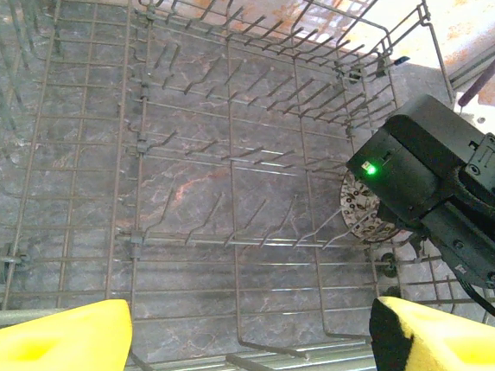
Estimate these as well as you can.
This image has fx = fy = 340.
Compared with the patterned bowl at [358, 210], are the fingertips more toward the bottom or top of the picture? The fingertips are closer to the bottom edge than the patterned bowl at [358, 210].
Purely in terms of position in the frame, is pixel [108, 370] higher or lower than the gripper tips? In the frame, pixel [108, 370] appears lower than the gripper tips.
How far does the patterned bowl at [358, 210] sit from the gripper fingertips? The gap is 40.1 cm.
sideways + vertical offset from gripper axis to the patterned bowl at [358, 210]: Move 14.8 cm right and 15.6 cm down.
